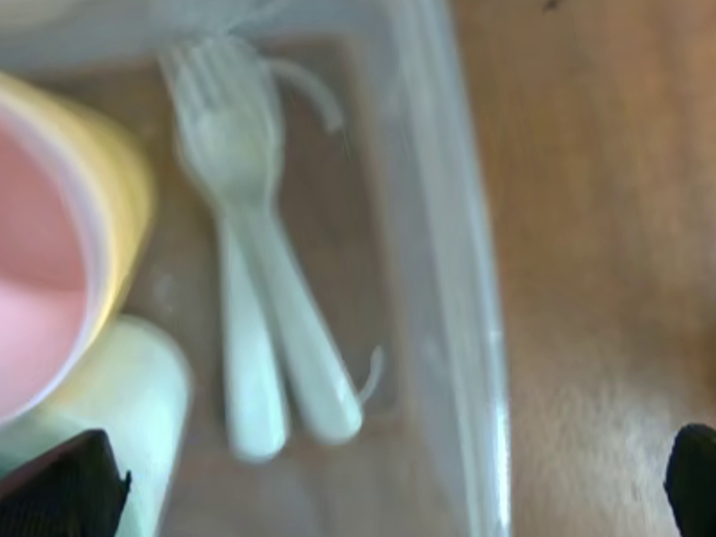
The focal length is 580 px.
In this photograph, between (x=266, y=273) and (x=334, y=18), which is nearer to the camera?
(x=334, y=18)

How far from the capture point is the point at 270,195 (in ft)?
0.713

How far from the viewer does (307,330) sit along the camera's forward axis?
233 mm

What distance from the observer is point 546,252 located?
0.229 meters

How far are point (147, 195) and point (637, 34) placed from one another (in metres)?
0.189

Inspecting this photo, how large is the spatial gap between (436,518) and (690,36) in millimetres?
230

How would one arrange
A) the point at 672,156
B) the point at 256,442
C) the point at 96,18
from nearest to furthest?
the point at 96,18 → the point at 672,156 → the point at 256,442

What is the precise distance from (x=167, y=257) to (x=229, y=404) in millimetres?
66

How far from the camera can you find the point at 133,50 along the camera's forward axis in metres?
0.201

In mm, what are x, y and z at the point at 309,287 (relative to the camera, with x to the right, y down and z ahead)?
(-19, 8, 229)

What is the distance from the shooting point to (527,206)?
22.3 cm

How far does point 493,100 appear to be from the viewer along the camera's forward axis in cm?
21.1

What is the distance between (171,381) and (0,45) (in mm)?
132

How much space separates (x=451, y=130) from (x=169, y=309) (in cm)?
12.8

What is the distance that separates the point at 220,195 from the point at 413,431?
128 mm

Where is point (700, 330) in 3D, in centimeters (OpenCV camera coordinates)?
(15.2, 2.8, 24.3)

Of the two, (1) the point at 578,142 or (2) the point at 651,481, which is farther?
(2) the point at 651,481

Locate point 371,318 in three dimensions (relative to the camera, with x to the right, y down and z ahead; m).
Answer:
(0.006, 0.020, 0.234)

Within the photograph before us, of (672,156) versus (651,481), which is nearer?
(672,156)

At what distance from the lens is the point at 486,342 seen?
0.786 ft

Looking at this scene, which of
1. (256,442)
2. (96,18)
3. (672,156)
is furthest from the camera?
(256,442)

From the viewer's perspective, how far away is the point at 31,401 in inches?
4.95

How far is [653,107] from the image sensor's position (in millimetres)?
214
